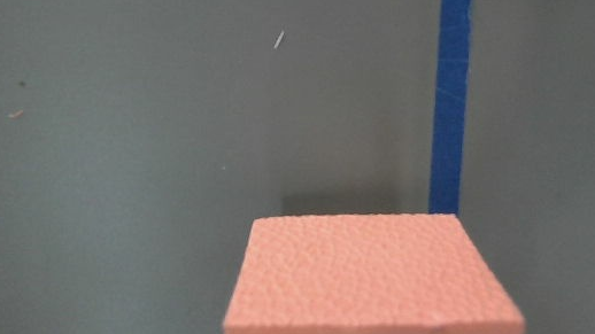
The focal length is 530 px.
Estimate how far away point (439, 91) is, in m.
0.170
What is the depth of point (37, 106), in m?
0.172
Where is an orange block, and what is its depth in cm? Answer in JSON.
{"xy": [371, 316], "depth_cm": 10.6}
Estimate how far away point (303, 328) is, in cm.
10.3
